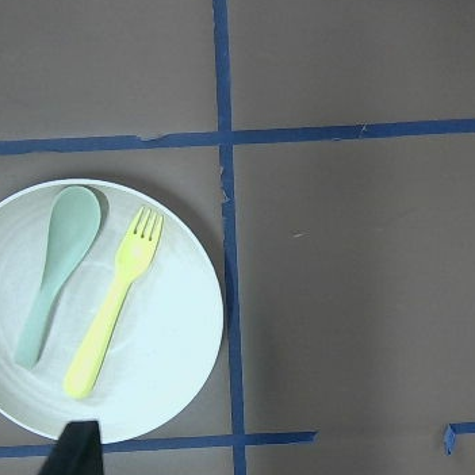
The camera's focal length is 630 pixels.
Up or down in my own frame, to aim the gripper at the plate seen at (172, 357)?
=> down
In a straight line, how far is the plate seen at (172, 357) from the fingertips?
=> about 337 mm
